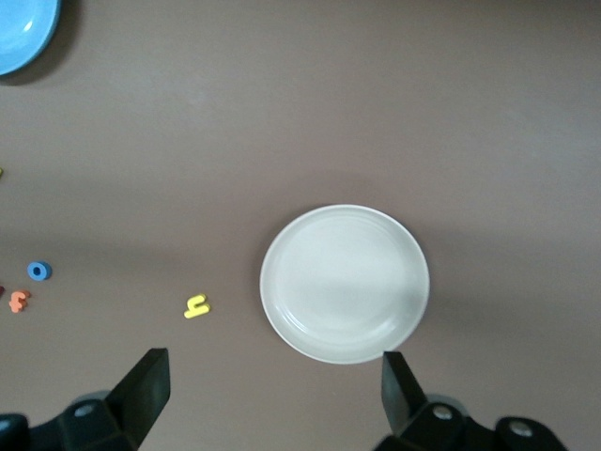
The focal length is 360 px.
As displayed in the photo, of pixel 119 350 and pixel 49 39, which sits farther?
pixel 119 350

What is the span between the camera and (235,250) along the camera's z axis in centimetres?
45.3

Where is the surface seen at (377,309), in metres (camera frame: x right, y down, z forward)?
(0.093, 0.103, 0.452)

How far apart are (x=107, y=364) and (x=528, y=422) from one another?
53.4cm

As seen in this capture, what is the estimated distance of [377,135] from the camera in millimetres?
417

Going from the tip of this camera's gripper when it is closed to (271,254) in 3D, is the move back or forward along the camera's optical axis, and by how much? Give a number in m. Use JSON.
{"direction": "forward", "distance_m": 0.263}

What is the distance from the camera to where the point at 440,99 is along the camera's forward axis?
1.332ft

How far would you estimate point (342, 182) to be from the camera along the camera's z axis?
0.43 metres

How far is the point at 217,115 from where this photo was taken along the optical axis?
42.2 centimetres

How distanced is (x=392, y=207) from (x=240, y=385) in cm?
31.2

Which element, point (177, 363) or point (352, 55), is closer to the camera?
point (352, 55)

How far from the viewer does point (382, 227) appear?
422 mm

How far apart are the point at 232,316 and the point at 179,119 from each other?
0.25m

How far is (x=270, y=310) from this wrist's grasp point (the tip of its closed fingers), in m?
0.28

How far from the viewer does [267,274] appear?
0.43 m

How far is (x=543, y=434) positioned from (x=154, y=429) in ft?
1.82

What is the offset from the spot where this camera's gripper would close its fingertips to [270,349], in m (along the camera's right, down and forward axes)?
(-0.031, 0.102, 0.314)

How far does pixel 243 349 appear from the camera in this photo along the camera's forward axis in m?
0.48

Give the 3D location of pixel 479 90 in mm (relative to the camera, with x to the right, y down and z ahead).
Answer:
(197, -152, 402)

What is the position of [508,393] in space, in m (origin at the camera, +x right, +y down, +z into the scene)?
(0.269, 0.218, 0.471)

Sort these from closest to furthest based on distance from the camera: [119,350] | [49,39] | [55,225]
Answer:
1. [49,39]
2. [55,225]
3. [119,350]

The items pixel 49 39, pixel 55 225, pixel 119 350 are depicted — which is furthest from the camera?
pixel 119 350

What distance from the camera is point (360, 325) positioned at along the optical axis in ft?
1.50

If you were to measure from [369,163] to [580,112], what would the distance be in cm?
23.9

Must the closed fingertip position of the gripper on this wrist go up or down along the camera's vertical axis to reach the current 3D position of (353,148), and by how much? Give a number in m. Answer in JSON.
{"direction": "up", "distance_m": 0.150}

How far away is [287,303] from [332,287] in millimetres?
60

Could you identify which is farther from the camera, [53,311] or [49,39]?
[53,311]
